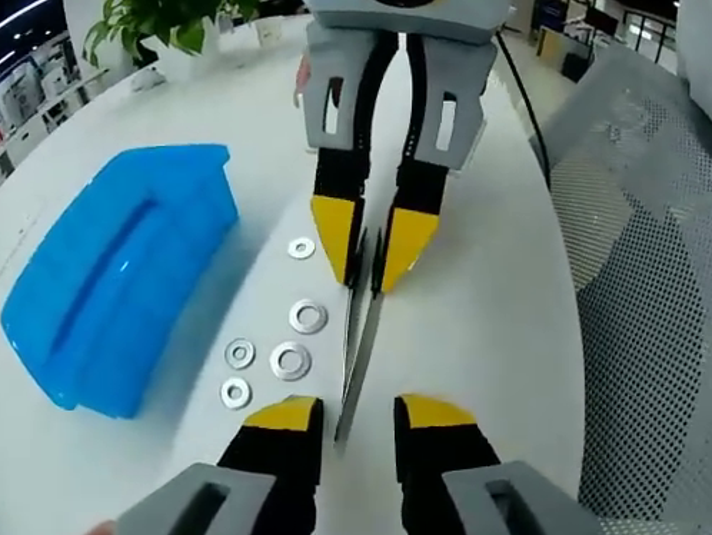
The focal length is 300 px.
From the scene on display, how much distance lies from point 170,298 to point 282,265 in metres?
0.067

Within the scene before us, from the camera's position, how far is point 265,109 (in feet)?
1.022

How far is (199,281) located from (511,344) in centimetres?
17.9

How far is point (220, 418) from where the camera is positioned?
11.8 centimetres

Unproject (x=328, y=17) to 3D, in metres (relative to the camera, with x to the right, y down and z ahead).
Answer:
(-0.011, -0.099, 0.090)

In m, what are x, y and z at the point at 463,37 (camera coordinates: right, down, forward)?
(0.044, -0.092, 0.090)

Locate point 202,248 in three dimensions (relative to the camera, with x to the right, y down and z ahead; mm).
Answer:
(-90, -11, 161)

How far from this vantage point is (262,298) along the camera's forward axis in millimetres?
159

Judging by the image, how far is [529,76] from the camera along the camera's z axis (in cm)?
282.9

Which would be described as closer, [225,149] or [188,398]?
[188,398]

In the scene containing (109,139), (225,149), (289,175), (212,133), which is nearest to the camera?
(225,149)

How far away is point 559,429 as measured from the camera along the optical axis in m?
0.108

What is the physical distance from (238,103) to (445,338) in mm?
374

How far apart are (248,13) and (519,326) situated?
2.211 ft

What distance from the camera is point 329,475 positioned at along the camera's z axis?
0.105m

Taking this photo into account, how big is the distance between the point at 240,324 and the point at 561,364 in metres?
0.173

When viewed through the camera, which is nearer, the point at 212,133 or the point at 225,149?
the point at 225,149

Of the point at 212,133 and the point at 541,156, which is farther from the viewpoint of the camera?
the point at 212,133

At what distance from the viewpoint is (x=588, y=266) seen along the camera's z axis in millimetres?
209

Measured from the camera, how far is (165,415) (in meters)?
0.116

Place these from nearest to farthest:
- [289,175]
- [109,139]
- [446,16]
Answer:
1. [446,16]
2. [289,175]
3. [109,139]

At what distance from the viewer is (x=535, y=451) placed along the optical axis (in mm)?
104

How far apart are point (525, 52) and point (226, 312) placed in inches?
238.19
